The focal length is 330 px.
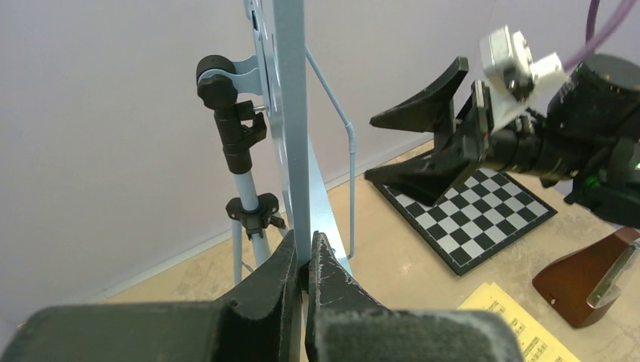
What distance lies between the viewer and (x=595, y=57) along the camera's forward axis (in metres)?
0.261

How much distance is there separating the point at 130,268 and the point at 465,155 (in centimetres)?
69.2

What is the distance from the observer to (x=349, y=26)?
24.10 inches

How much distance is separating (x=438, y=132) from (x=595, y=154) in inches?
5.66

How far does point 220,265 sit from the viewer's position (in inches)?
27.03

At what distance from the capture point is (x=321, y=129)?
73.4 centimetres

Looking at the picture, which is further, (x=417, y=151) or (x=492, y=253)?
(x=417, y=151)

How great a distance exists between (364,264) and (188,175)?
0.397m

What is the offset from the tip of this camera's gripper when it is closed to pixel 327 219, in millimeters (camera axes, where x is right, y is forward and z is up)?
(10, 99, -3)

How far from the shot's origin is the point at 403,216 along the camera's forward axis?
0.764 metres

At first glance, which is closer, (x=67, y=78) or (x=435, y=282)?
(x=67, y=78)

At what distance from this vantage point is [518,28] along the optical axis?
772 millimetres

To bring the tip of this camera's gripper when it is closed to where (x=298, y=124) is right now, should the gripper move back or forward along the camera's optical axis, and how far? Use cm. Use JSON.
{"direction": "back", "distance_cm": 6.8}

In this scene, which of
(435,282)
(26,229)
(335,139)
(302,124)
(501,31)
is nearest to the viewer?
(302,124)

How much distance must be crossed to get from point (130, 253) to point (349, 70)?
588mm

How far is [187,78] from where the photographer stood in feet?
1.685

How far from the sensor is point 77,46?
0.415 m

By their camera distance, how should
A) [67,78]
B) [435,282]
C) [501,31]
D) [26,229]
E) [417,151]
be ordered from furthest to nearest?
[417,151], [435,282], [26,229], [67,78], [501,31]

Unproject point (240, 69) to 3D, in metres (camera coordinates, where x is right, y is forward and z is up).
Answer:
(-0.078, 0.298, 0.106)

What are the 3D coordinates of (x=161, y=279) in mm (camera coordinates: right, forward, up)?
(-337, 665, -197)

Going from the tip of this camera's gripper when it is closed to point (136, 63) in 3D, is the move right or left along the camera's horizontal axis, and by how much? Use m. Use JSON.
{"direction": "left", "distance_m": 0.265}

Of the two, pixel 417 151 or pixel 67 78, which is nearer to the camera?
pixel 67 78

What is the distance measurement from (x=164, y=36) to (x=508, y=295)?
75.3 centimetres

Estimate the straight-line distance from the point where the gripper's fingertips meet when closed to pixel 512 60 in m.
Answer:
0.200

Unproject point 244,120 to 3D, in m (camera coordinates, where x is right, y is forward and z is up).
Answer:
(-0.080, 0.322, 0.063)

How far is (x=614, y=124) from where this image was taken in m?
0.265

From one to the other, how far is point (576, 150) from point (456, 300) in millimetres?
419
